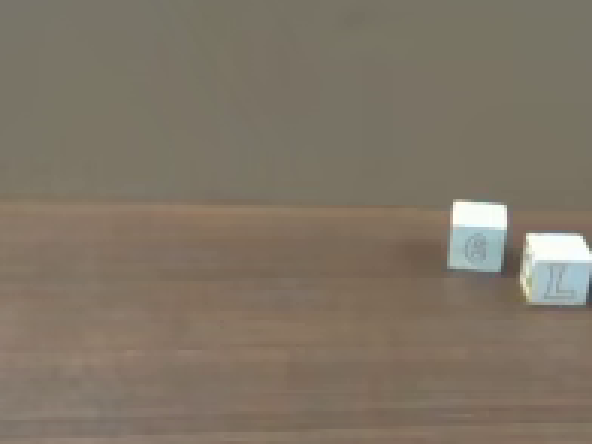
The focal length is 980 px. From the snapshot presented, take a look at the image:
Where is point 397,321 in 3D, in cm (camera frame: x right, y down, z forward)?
(5.2, 5.1, 49.7)

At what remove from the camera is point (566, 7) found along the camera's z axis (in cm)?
58.4

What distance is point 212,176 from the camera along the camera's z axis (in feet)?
2.06

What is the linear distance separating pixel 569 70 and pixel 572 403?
0.24m

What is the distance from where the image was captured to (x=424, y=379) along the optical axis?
1.465ft

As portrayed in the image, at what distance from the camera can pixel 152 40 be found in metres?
0.59

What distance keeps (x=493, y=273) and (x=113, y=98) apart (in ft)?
0.82

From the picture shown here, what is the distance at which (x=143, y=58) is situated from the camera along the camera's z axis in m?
0.60

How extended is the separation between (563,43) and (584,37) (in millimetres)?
13

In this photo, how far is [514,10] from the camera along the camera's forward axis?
0.58m

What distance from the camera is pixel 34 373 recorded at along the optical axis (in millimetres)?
446

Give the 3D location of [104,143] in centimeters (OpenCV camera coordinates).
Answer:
(-11.8, -4.7, 62.0)

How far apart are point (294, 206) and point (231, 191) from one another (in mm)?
42

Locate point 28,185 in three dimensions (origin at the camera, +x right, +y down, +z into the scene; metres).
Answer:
(-0.169, -0.022, 0.631)

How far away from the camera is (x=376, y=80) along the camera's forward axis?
60.3cm

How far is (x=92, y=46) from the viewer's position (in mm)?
596
